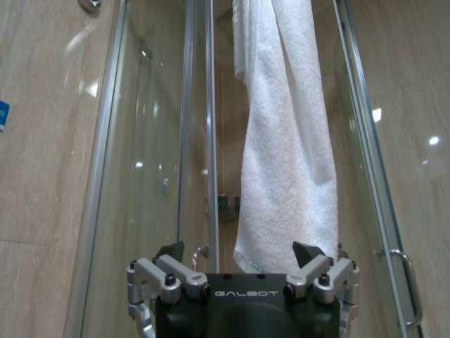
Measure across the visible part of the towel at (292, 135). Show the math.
Physical span ≈ 16.1 cm
Edges: (246, 136), (328, 135)
Apparent span = √((328 − 246)² + (136 − 135)²) = 82 px
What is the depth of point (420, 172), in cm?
98.0
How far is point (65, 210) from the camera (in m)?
0.696
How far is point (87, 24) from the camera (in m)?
0.855
